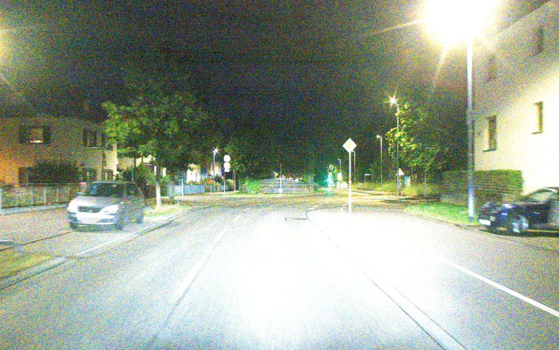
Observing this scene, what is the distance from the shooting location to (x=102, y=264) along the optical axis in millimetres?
9504

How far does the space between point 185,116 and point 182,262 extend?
1441cm

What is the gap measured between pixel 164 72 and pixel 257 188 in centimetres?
2947

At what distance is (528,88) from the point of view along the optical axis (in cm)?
2002

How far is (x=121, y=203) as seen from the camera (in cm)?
1616

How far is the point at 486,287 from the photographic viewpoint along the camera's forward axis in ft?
23.1

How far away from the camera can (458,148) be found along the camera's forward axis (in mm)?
40431

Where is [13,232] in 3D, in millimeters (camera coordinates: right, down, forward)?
(-7510, 1546, 14688)

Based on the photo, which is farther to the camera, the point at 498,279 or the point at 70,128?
the point at 70,128

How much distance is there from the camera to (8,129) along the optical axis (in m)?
37.7

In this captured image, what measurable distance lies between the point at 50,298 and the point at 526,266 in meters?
7.21

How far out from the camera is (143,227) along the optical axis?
17.1 meters

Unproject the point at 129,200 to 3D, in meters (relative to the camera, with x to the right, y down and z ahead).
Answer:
(-4.89, 0.78, 16.96)

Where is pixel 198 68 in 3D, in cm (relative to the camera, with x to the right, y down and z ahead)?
(-528, -660, 3407)

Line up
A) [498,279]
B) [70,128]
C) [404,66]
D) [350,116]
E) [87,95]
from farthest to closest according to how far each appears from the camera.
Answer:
[87,95]
[404,66]
[70,128]
[350,116]
[498,279]

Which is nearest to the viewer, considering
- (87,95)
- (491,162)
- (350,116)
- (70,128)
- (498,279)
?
(498,279)

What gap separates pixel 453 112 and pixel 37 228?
36441 mm

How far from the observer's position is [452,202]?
21856mm

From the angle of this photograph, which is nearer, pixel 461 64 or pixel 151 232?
pixel 151 232

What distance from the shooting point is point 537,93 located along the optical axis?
19.4 meters

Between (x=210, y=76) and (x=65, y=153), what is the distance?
13426 mm

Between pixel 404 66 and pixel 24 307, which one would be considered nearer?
pixel 24 307

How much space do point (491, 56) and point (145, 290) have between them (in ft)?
70.1
